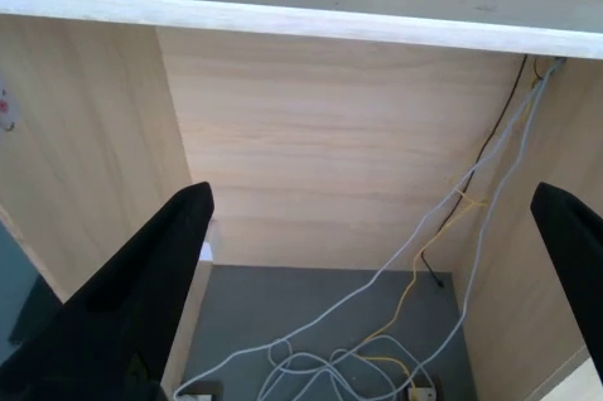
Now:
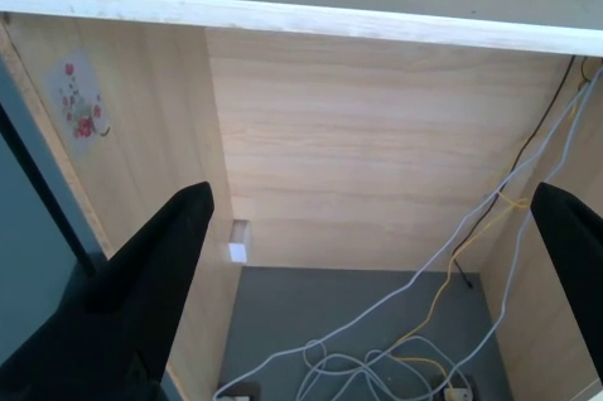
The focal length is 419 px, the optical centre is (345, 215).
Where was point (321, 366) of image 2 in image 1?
[285, 365]
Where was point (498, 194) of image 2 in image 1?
[460, 193]
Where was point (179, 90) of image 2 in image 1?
[120, 87]
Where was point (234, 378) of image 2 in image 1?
[194, 376]
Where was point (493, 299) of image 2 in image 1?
[462, 299]
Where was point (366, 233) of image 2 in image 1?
[333, 232]
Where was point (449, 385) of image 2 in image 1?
[412, 384]
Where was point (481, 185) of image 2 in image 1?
[445, 184]
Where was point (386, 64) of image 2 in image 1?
[339, 62]
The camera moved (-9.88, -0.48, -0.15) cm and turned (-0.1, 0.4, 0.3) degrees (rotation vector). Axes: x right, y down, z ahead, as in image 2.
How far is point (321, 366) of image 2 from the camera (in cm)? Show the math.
Match in image 1: (285, 365)
Lens distortion: small
With the camera's turn undone = (285, 365) rotated by (0.1, -0.4, -0.3) degrees = (283, 365)
Disparity in x = 283 − 321 = -38 px
Pixels from centre = 283 − 345 = -62 px
Depth = (focal length × move right − pixels from centre × move ahead) / disparity = (419 × (-9.88) − (-62) × (-0.15)) / (-38) = (-4139.72 − 9.3) / (-38) = -4149.02 / (-38) = 109.2 cm
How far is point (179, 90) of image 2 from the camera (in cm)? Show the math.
Match in image 1: (120, 87)
Lens distortion: small
With the camera's turn undone = (120, 87) rotated by (0.1, -0.4, -0.3) degrees = (115, 87)
Disparity in x = 115 − 179 = -64 px
Pixels from centre = 115 − 345 = -230 px
Depth = (focal length × move right − pixels from centre × move ahead) / disparity = (419 × (-9.88) − (-230) × (-0.15)) / (-64) = (-4139.72 − 34.5) / (-64) = -4174.22 / (-64) = 65.2 cm
